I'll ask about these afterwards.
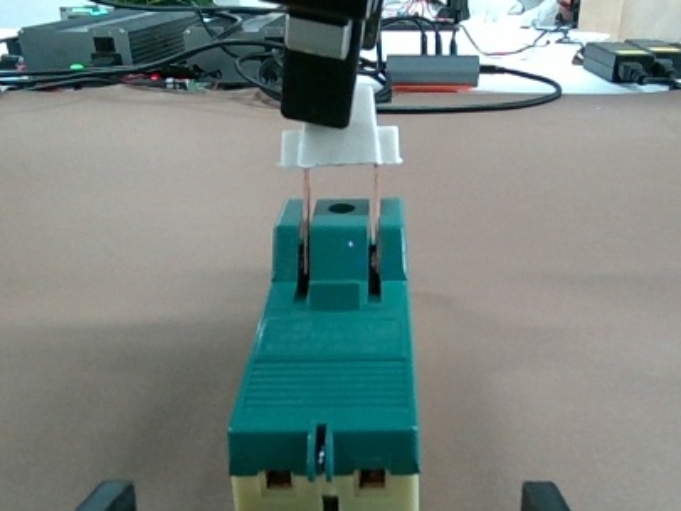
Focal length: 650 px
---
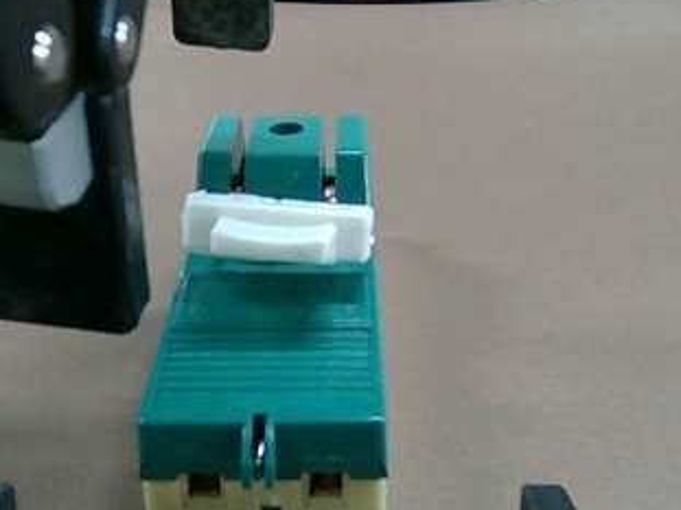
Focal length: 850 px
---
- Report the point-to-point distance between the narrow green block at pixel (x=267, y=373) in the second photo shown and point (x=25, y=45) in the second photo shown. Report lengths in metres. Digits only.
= 0.08
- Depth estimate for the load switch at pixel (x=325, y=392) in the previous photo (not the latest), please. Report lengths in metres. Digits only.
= 0.15
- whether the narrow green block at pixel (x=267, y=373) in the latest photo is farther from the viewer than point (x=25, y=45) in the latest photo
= Yep.
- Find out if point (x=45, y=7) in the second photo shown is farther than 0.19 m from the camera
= Nope.
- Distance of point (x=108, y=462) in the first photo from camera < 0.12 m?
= Nope.
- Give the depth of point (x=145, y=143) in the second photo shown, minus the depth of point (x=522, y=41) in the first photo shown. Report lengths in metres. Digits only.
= -0.64
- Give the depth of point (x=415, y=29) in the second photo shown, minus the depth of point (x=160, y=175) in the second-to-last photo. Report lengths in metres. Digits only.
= 0.07
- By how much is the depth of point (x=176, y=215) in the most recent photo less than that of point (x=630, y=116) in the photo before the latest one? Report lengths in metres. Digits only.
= 0.25
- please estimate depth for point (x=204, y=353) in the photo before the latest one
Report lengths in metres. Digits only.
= 0.22
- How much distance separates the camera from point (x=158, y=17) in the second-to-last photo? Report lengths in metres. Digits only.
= 0.76
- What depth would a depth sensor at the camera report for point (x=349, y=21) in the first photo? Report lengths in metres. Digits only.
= 0.17
